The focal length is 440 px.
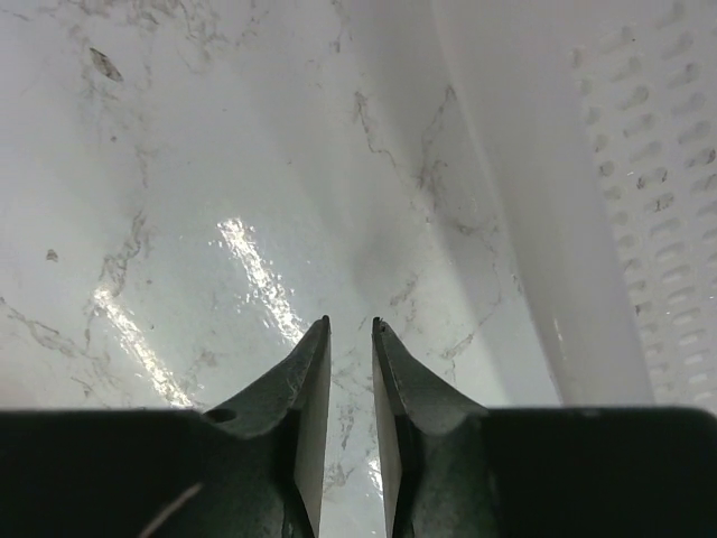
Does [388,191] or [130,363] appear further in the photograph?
[130,363]

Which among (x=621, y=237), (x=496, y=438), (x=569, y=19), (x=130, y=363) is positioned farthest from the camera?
(x=130, y=363)

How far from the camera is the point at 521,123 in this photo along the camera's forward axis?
6.01 inches

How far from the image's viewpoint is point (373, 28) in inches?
5.73

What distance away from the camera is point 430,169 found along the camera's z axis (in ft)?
0.524

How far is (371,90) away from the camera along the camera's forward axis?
0.499 feet

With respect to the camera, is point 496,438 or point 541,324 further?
point 541,324

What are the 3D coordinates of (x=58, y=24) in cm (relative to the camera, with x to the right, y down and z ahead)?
(-10.4, -8.6, 15.1)

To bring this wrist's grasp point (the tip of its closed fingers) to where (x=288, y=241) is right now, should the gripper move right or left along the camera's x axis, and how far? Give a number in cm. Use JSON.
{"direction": "left", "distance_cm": 2.5}

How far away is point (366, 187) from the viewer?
0.536 ft

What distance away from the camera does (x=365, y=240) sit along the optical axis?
170mm

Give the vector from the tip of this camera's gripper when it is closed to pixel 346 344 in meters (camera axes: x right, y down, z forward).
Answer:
(-0.002, 0.011, 0.037)

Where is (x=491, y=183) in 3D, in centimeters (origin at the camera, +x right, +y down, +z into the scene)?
(4.9, -3.2, 16.0)

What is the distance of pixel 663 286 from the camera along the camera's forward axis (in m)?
0.169

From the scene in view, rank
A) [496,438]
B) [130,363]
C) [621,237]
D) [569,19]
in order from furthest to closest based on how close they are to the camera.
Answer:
[130,363]
[621,237]
[569,19]
[496,438]

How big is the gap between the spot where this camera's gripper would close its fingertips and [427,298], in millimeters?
42

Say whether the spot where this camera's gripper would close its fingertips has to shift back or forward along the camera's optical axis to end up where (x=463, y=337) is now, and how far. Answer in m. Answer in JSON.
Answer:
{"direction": "forward", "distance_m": 0.032}

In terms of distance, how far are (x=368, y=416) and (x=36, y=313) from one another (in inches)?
6.03

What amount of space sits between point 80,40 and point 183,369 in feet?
0.438

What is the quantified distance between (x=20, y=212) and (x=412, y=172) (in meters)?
0.157

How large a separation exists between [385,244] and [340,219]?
0.020 metres

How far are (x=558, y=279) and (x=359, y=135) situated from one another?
0.095 meters

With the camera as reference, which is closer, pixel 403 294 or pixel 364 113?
pixel 364 113

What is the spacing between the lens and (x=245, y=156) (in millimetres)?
162

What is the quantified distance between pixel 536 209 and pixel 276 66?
10.7cm

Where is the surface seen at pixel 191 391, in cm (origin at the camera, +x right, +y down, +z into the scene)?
(-7.5, 5.5, 19.8)

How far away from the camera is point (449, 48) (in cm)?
14.6
